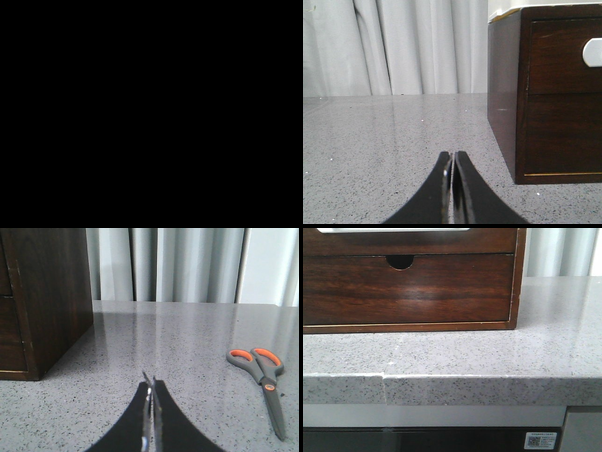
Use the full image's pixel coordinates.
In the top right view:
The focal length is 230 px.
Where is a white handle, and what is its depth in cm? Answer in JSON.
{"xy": [592, 51], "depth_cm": 24.6}
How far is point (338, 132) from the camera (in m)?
0.487
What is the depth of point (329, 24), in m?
0.730
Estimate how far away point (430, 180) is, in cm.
8.4
